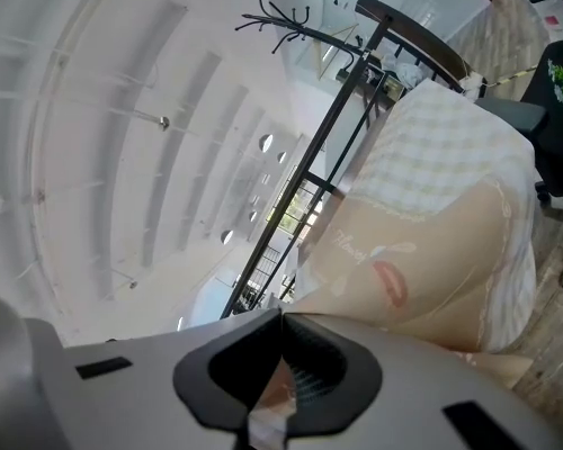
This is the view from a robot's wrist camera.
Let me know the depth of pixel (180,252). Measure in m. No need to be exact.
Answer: 3.69 metres
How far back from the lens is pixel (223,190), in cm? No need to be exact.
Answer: 382 centimetres
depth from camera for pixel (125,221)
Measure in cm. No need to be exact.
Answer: 238 centimetres
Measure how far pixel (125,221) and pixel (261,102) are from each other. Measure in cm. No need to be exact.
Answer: 352 centimetres
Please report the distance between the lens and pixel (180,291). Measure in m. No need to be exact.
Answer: 4.18 metres
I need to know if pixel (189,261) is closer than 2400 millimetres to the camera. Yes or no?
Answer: No
